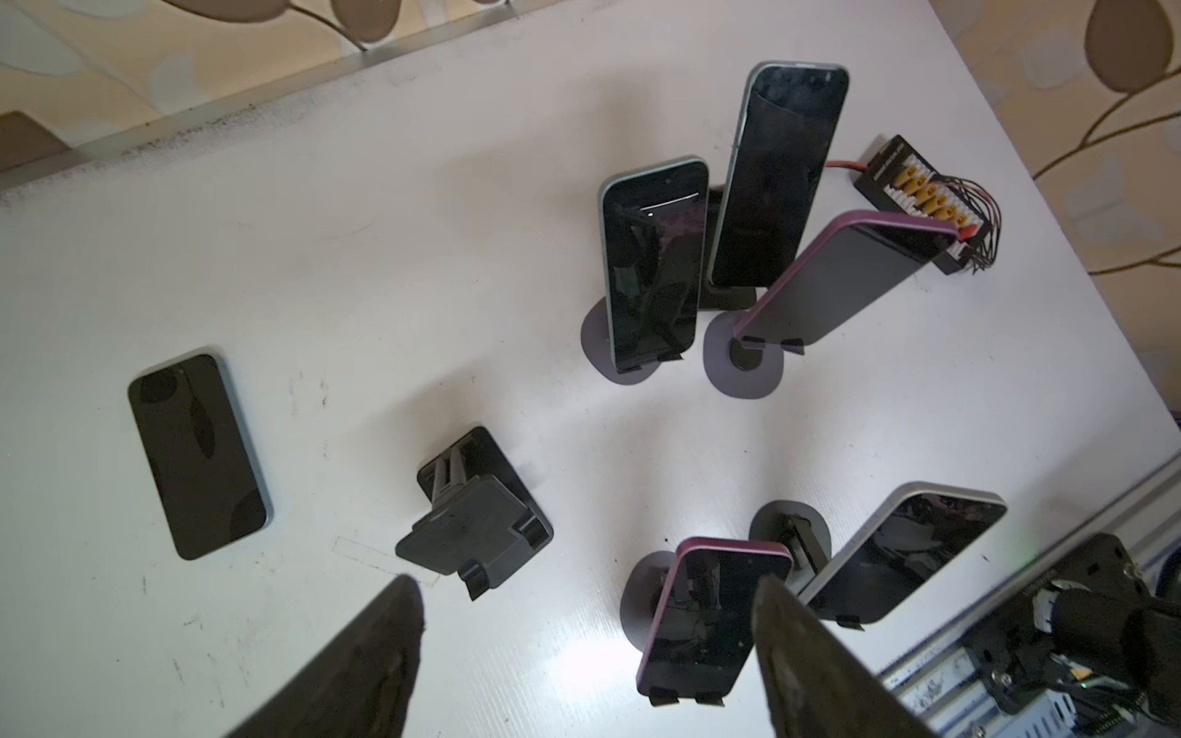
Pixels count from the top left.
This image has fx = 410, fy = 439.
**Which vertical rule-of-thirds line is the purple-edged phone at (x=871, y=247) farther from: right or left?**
left

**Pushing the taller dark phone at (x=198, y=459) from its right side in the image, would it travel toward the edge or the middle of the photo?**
the edge

